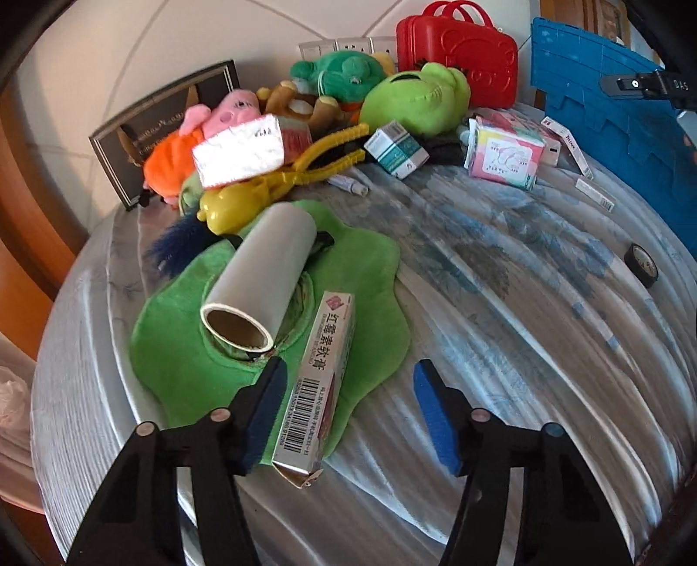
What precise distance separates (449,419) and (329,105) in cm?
37.5

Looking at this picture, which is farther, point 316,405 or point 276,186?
point 276,186

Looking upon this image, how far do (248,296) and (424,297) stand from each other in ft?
0.368

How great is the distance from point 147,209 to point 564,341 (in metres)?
0.519

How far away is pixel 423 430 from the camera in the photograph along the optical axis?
13.0 cm

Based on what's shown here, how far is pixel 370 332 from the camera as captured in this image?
0.536ft

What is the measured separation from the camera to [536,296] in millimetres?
168

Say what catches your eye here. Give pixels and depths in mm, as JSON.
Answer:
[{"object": "green cloth", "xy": [187, 360], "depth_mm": 156}, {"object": "paper roll", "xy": [261, 279], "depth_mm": 145}, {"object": "ointment box", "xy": [320, 383], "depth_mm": 118}]

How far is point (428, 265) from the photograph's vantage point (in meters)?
0.195

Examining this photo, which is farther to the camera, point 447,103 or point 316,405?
point 447,103

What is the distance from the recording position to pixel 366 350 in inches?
6.20

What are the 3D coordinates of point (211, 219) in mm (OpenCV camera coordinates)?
(-117, -65, 203)

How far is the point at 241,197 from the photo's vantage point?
20.7 centimetres

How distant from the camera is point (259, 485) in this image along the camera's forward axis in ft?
0.371

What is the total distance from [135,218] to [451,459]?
18.85 inches

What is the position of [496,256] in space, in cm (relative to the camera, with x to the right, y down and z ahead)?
(12.3, -3.2, 19.5)

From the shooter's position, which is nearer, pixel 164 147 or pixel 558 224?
pixel 558 224

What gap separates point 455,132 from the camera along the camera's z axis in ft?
1.079
